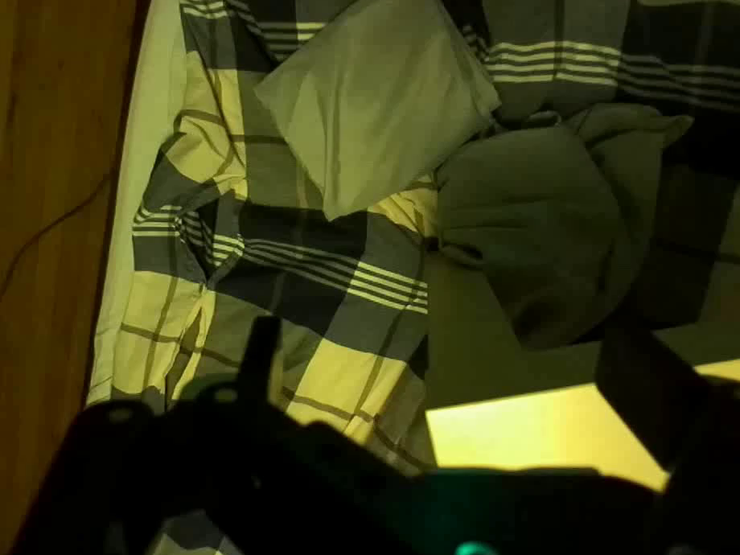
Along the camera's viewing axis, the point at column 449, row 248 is 22.2 in out.
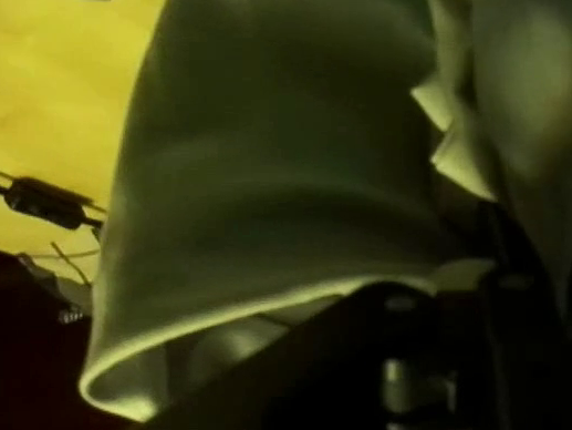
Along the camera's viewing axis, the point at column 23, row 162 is 31.4 in out.
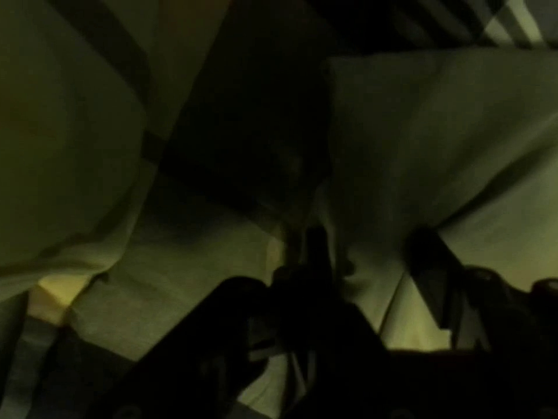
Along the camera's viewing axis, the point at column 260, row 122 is 6.2 in out.
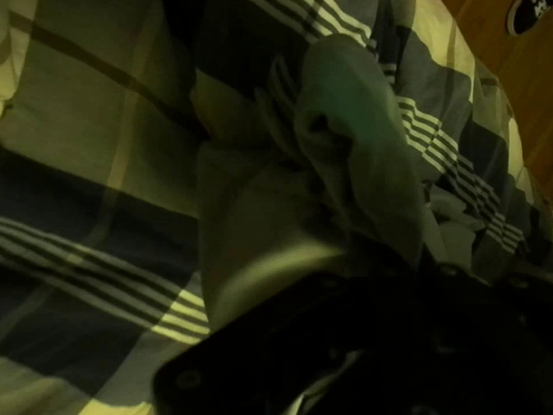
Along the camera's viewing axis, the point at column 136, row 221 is 12.4 in out.
